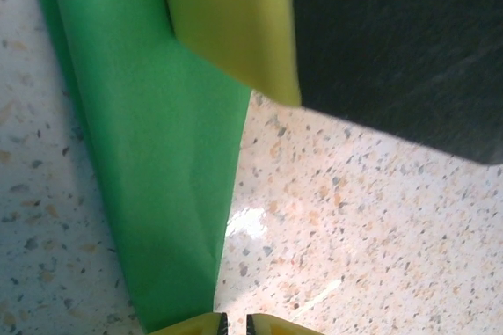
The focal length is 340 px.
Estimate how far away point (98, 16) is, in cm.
6.7
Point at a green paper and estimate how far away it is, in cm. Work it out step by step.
Pixel: (163, 116)
Edge pixels: (93, 163), (244, 117)
Size in pixels = √((244 - 93)² + (163 - 117)²) = 158 px
Actual size ≈ 4.0 cm
Depth = focal length × actual size / size in pixels = 340 × 4.0 / 158 = 8.6 cm
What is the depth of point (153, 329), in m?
0.091
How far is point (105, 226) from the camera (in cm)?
8.2
